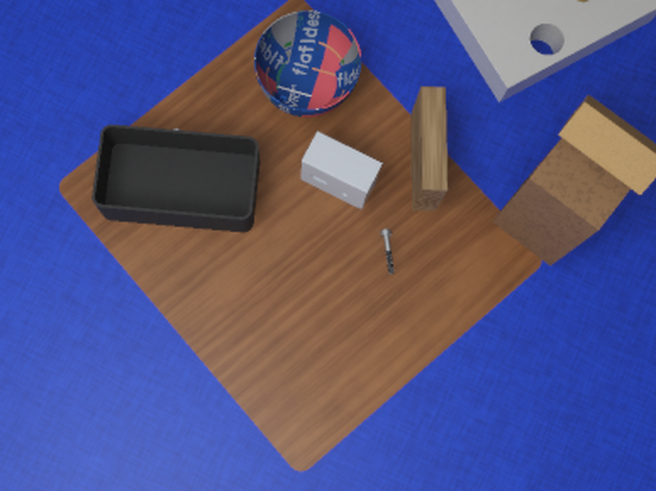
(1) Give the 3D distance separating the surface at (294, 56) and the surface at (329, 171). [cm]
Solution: 14.8
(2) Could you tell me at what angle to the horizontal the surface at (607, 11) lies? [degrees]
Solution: 0
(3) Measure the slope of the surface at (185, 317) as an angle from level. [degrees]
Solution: 0
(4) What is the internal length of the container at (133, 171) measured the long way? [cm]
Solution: 14.2
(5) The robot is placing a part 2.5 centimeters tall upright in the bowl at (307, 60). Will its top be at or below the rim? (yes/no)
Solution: Yes
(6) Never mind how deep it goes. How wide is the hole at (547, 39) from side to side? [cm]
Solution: 3.3
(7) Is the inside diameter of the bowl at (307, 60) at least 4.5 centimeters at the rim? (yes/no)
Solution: Yes
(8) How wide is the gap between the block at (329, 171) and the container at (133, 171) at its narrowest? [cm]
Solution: 4.1
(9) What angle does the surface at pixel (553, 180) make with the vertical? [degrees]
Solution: 90
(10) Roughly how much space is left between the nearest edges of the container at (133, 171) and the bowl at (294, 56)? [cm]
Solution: 3.9
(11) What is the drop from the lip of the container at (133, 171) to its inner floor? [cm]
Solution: 4.3
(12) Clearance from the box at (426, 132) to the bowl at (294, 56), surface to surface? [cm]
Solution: 5.7
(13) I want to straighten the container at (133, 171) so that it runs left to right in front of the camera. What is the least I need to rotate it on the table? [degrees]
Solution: 5
